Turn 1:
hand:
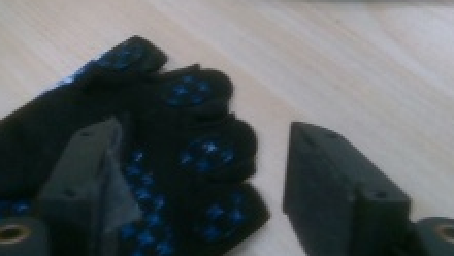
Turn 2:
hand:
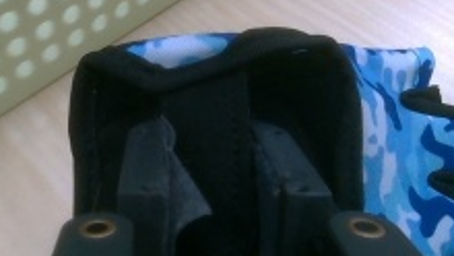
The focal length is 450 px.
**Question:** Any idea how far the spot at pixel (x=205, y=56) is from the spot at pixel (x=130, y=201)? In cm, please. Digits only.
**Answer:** 3.8

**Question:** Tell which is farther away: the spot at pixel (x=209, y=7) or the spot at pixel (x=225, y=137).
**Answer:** spot at pixel (x=209, y=7)

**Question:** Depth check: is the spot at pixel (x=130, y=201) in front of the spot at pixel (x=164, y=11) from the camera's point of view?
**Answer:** yes

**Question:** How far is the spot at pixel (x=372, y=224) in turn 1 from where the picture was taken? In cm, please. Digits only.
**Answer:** 7.5

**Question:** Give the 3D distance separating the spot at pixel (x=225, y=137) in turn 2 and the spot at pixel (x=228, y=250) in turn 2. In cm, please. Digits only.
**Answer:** 2.1

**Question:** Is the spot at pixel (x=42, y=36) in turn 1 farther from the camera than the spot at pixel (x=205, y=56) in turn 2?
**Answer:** yes

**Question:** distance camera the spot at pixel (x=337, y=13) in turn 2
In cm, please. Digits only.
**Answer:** 27.4

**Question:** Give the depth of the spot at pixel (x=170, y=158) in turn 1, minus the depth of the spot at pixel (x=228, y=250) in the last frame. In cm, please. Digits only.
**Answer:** 6.8

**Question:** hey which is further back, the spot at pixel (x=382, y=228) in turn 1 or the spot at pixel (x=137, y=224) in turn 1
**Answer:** spot at pixel (x=137, y=224) in turn 1

